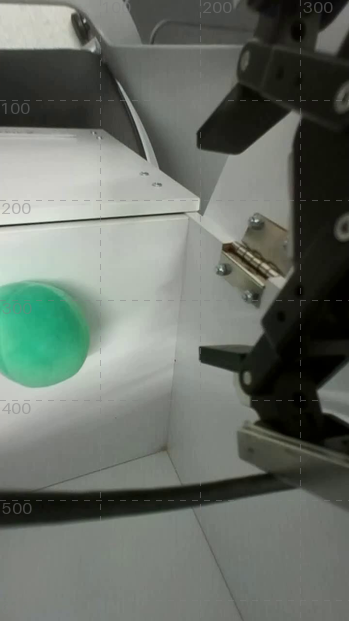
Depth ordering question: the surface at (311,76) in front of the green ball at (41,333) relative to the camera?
yes
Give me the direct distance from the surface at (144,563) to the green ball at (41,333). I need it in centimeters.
23.8 centimetres
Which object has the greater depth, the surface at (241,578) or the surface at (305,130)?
the surface at (241,578)
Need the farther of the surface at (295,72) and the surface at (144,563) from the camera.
the surface at (144,563)
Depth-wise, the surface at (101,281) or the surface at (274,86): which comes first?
the surface at (274,86)
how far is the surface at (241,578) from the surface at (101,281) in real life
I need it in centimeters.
25.1 centimetres
